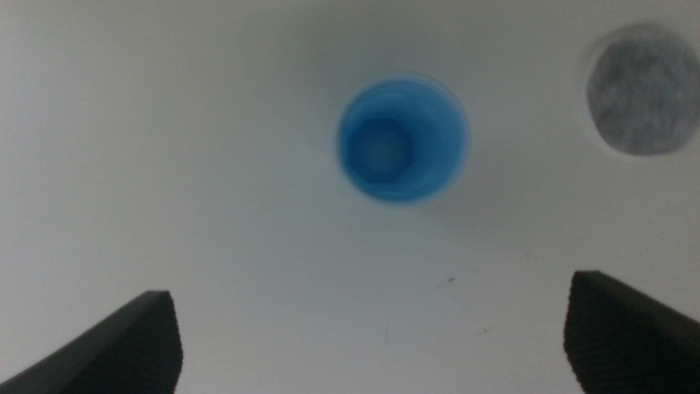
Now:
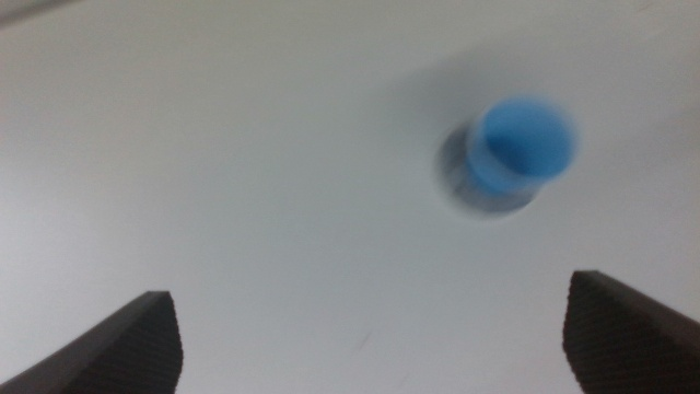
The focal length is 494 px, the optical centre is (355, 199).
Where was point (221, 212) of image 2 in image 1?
[285, 107]
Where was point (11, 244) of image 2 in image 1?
[6, 107]
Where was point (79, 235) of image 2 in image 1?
[97, 109]
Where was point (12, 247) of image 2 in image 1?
[7, 112]
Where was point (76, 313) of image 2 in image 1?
[93, 207]
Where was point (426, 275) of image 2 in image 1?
[523, 221]
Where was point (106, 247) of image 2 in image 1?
[134, 130]
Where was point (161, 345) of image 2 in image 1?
on the gripper
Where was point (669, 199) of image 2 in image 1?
out of view
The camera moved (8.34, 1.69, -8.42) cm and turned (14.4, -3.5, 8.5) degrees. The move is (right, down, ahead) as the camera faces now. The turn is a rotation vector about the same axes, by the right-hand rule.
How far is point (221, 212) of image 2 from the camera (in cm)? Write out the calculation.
Same point in image 1: (285, 107)
Lens distortion: small
With the camera's turn undone = (285, 107) rotated by (-14.4, 3.5, -8.5) degrees = (313, 241)
Parallax in x = 313 - 221 = 92 px
Pixels from centre = 313 - 355 = -42 px
Depth = (focal length · move right - pixels from centre · move ahead) / parallax = (494 · 8.34 - (-42) · (-8.42)) / 92 = (4119.96 - 353.64) / 92 = 3766.32 / 92 = 40.9 cm
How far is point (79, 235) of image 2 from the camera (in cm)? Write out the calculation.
Same point in image 1: (97, 109)
Lens distortion: small
With the camera's turn undone = (97, 109) rotated by (-14.4, 3.5, -8.5) degrees = (134, 270)
Parallax in x = 134 - 79 = 55 px
Pixels from centre = 134 - 355 = -221 px
Depth = (focal length · move right - pixels from centre · move ahead) / parallax = (494 · 8.34 - (-221) · (-8.42)) / 55 = (4119.96 - 1860.82) / 55 = 2259.14 / 55 = 41.1 cm
